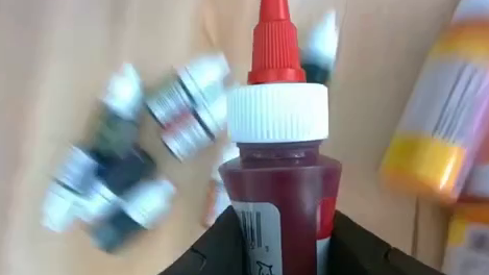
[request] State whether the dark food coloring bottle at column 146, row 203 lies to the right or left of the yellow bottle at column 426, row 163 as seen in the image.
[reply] left
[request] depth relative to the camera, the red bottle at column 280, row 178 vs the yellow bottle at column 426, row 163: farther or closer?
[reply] closer
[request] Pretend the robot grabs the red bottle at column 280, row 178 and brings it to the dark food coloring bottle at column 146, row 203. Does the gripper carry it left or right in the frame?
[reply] left
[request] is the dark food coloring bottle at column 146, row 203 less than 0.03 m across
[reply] yes
